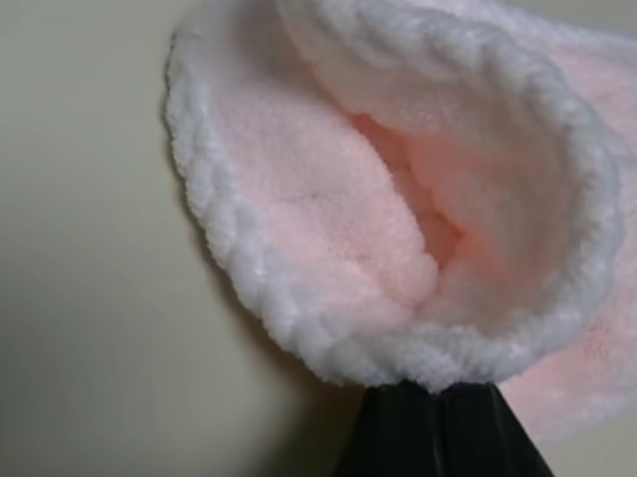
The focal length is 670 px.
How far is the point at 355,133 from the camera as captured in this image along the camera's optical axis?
12.6cm

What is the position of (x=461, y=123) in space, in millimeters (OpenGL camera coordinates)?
(25, 20, -117)

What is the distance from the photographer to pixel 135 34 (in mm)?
151

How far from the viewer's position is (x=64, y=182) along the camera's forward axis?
128 mm

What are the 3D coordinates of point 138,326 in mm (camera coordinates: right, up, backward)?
(-32, -16, -122)

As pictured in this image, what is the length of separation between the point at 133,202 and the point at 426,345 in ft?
0.21

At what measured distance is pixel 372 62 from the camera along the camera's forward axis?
4.59 inches

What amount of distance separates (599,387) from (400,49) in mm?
76

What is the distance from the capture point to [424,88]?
4.57 inches

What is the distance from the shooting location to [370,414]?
9.1 cm

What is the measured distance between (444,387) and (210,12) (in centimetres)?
8.5

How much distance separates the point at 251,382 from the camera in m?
0.13

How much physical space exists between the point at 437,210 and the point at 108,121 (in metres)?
0.07

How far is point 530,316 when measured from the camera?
0.10 meters

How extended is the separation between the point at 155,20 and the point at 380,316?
8.8 cm

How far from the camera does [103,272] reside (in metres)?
0.12

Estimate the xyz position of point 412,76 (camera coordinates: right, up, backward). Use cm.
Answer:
(1.6, 2.7, -11.5)
